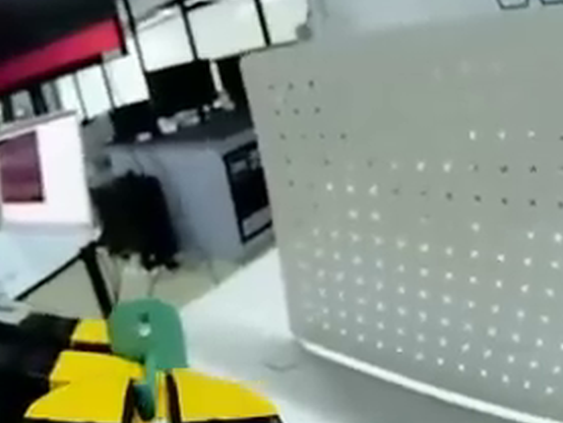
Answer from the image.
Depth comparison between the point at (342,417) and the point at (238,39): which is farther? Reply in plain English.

Comparing how far the point at (342,417) and the point at (238,39) are from the camera, the farther is the point at (238,39).

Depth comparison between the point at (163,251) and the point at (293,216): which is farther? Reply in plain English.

Comparing how far the point at (163,251) and the point at (293,216) are from the camera, the farther is the point at (163,251).

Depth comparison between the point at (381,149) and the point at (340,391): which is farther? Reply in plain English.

Comparing how far the point at (381,149) and the point at (340,391) are from the camera, the farther is the point at (340,391).

